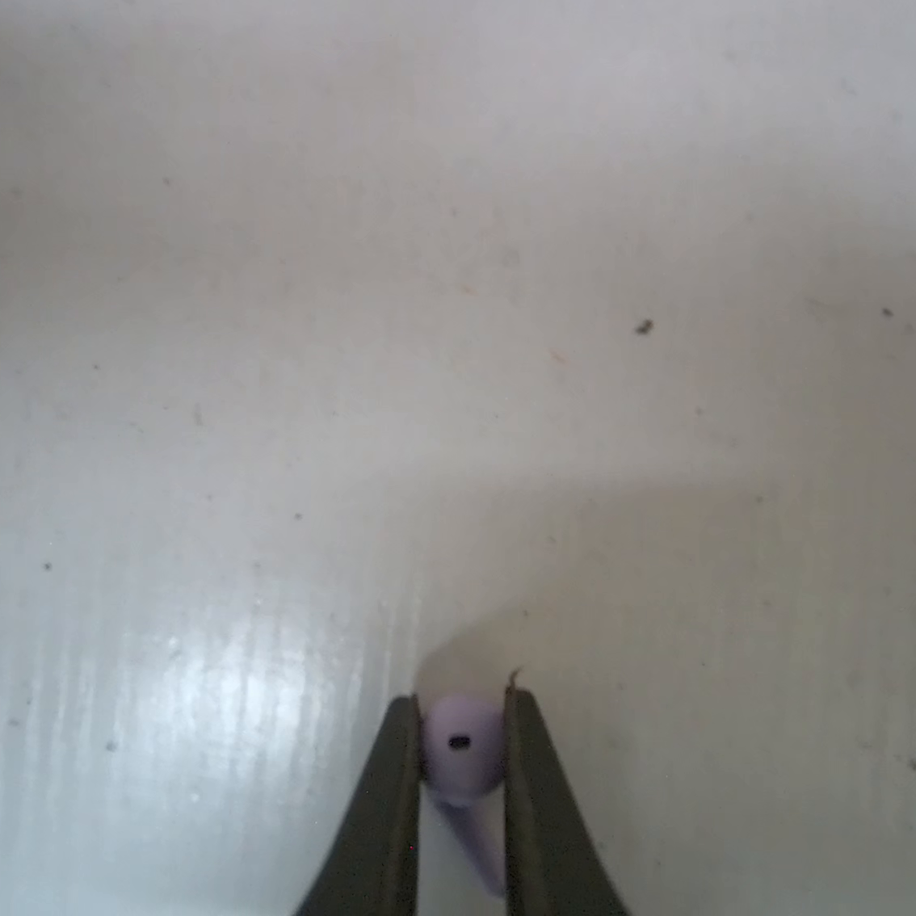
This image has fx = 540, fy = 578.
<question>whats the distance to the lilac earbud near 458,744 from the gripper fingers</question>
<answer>0.3 centimeters</answer>
